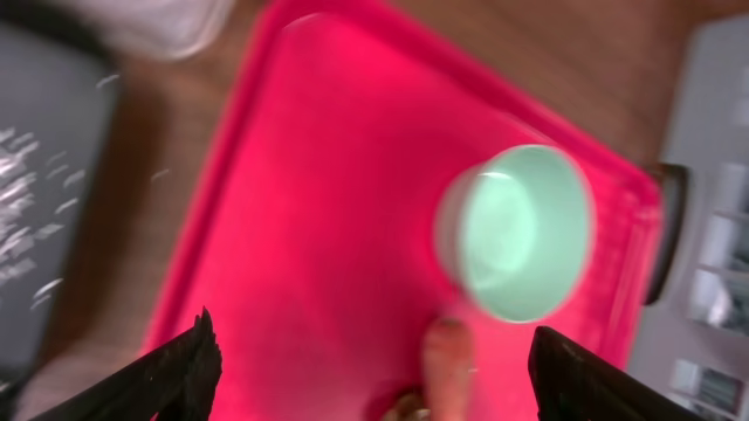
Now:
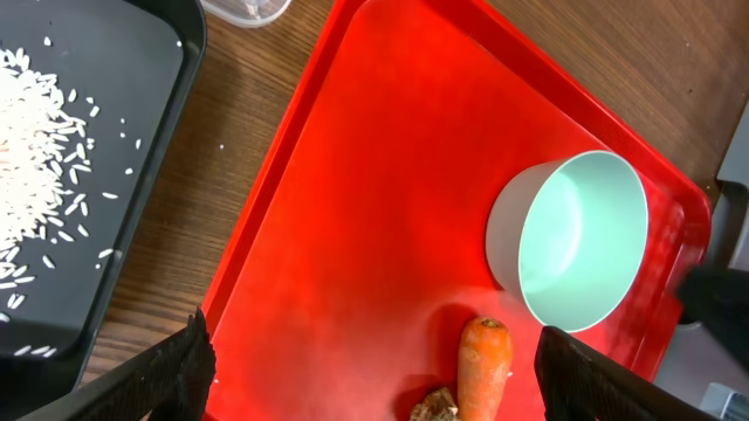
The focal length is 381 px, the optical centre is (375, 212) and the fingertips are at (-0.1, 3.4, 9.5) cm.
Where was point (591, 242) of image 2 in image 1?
[542, 235]
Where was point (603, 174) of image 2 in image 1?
[539, 168]
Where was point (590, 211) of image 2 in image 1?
[536, 205]
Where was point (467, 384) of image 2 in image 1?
[432, 384]
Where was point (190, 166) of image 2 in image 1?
[126, 197]
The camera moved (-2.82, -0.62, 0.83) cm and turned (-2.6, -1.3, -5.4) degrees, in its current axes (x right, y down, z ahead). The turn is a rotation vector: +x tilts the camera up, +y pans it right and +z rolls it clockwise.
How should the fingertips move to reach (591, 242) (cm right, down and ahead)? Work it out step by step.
Match in image 1: (542, 235)
Lens distortion: small
With the camera's turn undone = (542, 235) rotated by (2.6, 1.3, 5.4) degrees = (550, 234)
Parallax in x = 550 - 591 = -41 px
Pixels from centre = 550 - 375 = 175 px
Depth = (focal length * move right - pixels from centre * move ahead) / parallax = (381 * (-2.82) - 175 * 0.83) / (-41) = (-1074.42 - 145.25) / (-41) = -1219.67 / (-41) = 29.7 cm
Right of the camera: about 17.0 cm
Down from the camera: about 2.4 cm
From the fingertips = (right, down, depth) - fingertips = (17.0, 2.4, 29.7) - (-0.1, 3.4, 9.5) = (17.1, -1.0, 20.2) cm
Between the fingers? no
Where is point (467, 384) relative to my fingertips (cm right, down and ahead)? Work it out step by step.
Match in image 1: (432, 384)
Lens distortion: small
With the camera's turn undone = (432, 384) rotated by (2.6, 1.3, 5.4) degrees = (424, 369)
Parallax in x = 424 - 467 = -43 px
Pixels from centre = 424 - 375 = 49 px
Depth = (focal length * move right - pixels from centre * move ahead) / parallax = (381 * (-2.82) - 49 * 0.83) / (-43) = (-1074.42 - 40.67) / (-43) = -1115.09 / (-43) = 25.9 cm
Right of the camera: about 6.3 cm
Down from the camera: about 11.8 cm
From the fingertips = (right, down, depth) - fingertips = (6.3, 11.8, 25.9) - (-0.1, 3.4, 9.5) = (6.4, 8.4, 16.4) cm
Between the fingers? no
